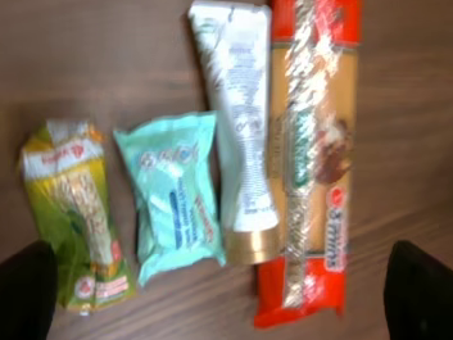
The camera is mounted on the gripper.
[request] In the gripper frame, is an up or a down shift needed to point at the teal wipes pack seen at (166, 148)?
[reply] down
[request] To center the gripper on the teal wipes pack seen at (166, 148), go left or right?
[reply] left
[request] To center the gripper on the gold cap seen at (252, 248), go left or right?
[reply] right
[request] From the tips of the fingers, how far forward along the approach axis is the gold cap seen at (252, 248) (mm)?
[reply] 174
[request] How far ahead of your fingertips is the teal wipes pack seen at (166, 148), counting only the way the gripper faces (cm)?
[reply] 20.6
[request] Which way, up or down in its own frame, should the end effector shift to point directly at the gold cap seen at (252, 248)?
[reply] down
